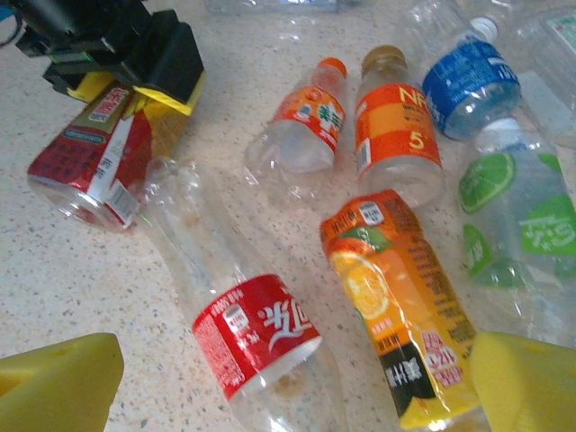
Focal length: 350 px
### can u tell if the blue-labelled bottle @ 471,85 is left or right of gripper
right

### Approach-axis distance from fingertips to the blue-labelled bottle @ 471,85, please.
20.8 centimeters

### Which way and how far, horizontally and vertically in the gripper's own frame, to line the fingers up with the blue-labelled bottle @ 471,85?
right 13.2 centimeters; up 4.7 centimeters

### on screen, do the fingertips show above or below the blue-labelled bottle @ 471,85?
below

